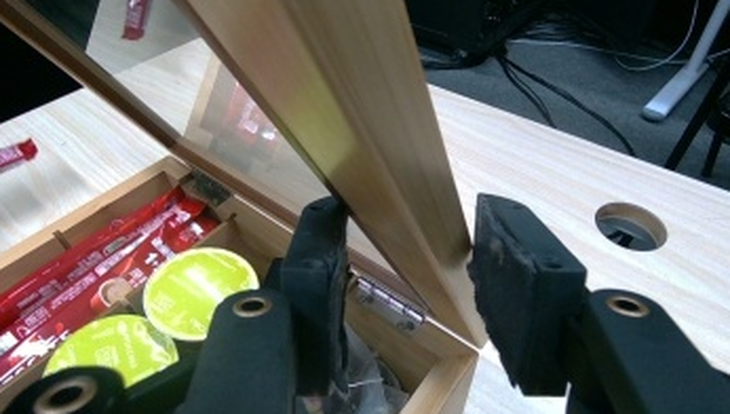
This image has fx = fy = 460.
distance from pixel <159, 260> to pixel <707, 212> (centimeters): 38.7
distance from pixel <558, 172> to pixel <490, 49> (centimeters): 154.4
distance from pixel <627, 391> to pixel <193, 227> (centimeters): 24.0
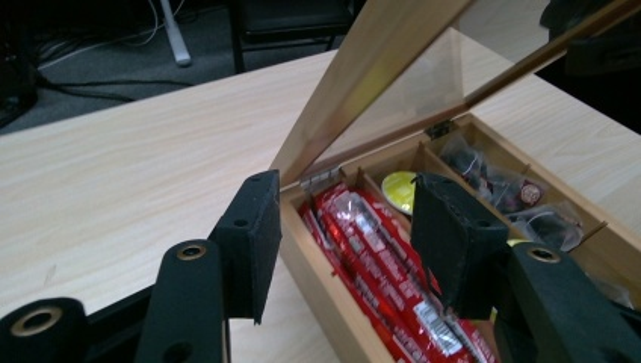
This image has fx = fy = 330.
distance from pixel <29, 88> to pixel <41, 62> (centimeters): 37.0
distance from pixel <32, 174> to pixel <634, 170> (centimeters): 70.0
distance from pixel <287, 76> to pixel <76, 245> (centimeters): 34.3
